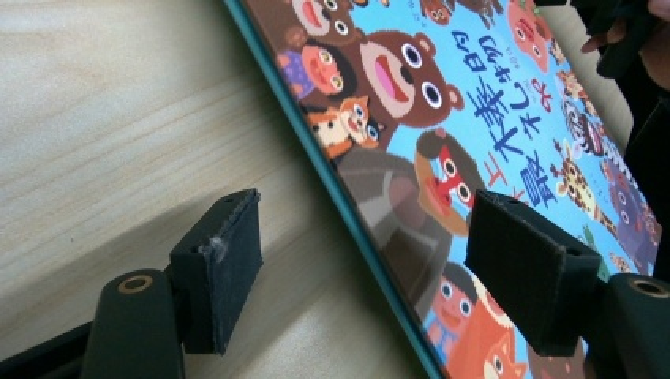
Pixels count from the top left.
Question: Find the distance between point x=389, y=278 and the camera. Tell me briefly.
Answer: Estimated at 10.0 centimeters.

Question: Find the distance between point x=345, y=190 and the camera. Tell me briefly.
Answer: Estimated at 10.0 centimeters.

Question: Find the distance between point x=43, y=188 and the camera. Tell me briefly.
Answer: Estimated at 8.8 centimeters.

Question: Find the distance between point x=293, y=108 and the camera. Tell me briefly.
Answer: Estimated at 9.9 centimeters.

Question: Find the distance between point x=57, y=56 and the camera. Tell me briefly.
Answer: Estimated at 9.8 centimeters.

